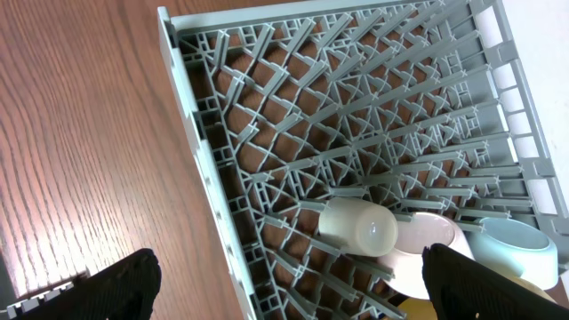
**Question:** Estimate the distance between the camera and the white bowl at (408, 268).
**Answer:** about 0.340 metres

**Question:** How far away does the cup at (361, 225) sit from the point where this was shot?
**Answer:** about 0.325 metres

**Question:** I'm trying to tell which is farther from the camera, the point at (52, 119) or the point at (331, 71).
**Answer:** the point at (331, 71)

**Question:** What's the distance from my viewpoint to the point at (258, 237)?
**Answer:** about 0.378 metres

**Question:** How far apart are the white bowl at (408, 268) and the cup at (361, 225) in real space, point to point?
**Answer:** about 0.083 metres

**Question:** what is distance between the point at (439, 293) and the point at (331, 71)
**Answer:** about 0.392 metres

